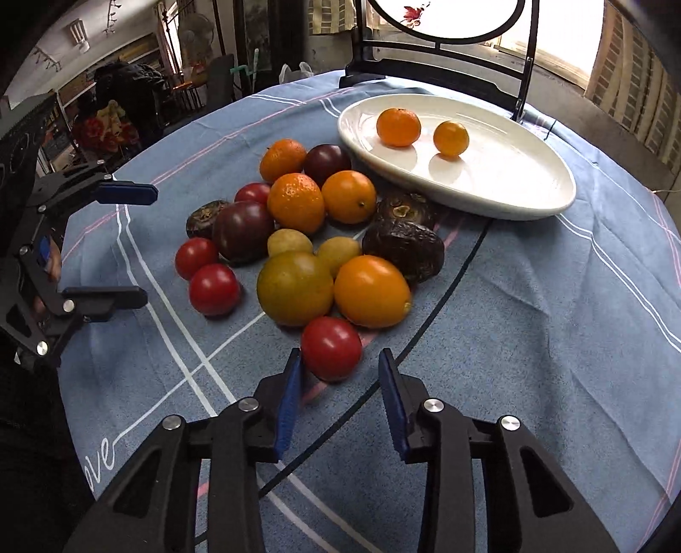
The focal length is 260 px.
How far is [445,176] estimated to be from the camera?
0.674ft

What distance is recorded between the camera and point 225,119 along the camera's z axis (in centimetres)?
34.1

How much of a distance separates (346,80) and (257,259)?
486mm

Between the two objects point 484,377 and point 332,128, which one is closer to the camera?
point 484,377

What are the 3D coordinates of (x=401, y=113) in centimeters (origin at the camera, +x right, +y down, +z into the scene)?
(5.7, -17.1, 20.8)

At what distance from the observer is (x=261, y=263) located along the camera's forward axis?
163 millimetres

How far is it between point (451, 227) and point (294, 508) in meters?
0.197

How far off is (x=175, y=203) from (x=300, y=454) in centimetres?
24.6

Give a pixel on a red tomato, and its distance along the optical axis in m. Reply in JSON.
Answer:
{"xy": [331, 348], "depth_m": 0.110}

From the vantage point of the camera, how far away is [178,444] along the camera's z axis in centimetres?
5.4

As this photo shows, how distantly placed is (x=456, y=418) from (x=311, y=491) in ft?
0.240

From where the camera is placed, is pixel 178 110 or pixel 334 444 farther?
pixel 178 110

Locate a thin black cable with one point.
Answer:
(464,266)

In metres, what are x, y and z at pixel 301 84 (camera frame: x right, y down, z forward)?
(-0.086, -0.428, 0.419)

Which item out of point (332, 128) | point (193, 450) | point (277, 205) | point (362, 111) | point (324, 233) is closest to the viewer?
point (193, 450)

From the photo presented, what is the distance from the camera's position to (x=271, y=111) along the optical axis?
34.0 cm

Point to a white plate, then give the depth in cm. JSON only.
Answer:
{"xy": [510, 187], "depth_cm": 19.8}

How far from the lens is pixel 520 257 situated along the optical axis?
0.152 meters

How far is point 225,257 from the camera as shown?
158 mm

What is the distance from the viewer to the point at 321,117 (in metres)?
0.303
